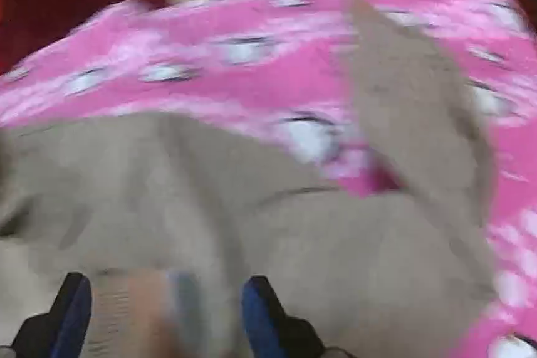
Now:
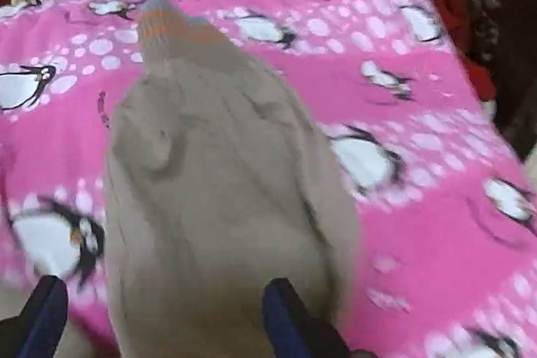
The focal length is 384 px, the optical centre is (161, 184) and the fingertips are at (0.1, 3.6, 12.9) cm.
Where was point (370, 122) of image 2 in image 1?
[483, 79]
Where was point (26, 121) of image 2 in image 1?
[257, 69]
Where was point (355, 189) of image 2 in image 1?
[484, 115]
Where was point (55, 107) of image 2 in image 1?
[278, 61]
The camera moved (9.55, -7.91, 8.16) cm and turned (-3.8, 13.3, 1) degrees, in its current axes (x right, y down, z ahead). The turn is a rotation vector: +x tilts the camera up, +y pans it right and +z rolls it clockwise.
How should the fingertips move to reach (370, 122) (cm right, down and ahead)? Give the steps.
In image 1: (483, 79)
Lens distortion: too large to triangulate
Estimated depth ≈ 22.5 cm
Right of the camera ≈ 13.8 cm
Down from the camera ≈ -4.1 cm
Offset = (right, down, depth) - fingertips = (13.8, -4.1, 22.5) - (0.1, 3.6, 12.9) = (13.7, -7.7, 9.6) cm
Between the fingers? no
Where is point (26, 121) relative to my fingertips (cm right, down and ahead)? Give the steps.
In image 1: (257, 69)
Lens distortion: too large to triangulate
Estimated depth ≈ 23.9 cm
Right of the camera ≈ -8.9 cm
Down from the camera ≈ -4.1 cm
Offset = (right, down, depth) - fingertips = (-8.9, -4.1, 23.9) - (0.1, 3.6, 12.9) = (-9.0, -7.7, 11.0) cm
Between the fingers? no
